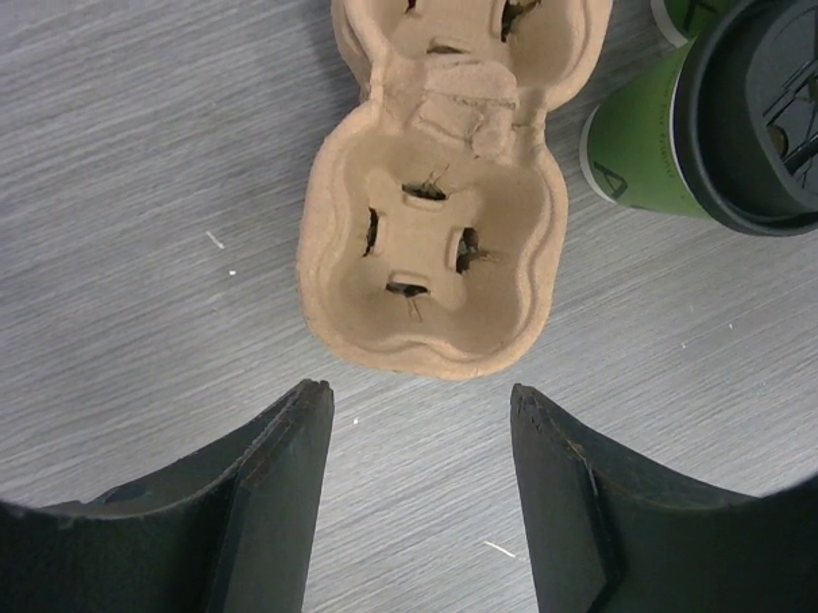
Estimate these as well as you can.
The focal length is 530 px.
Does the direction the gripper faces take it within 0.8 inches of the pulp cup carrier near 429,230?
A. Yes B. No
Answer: B.
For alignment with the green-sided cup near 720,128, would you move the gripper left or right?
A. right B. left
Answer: A.
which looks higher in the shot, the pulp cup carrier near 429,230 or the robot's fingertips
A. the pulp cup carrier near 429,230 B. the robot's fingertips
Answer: A.
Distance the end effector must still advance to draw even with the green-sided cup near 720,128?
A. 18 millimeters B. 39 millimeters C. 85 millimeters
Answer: C.
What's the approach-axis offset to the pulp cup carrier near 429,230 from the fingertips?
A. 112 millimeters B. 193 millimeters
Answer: A.
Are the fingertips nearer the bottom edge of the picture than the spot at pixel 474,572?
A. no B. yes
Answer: A.
